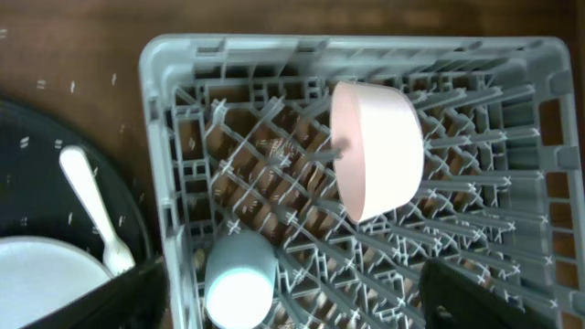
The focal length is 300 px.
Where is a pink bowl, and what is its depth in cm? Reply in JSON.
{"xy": [377, 133], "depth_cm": 20.7}
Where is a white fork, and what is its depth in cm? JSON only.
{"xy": [119, 260], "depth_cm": 30.2}
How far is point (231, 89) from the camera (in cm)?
34.6
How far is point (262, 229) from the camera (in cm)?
35.2
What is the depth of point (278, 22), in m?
0.38
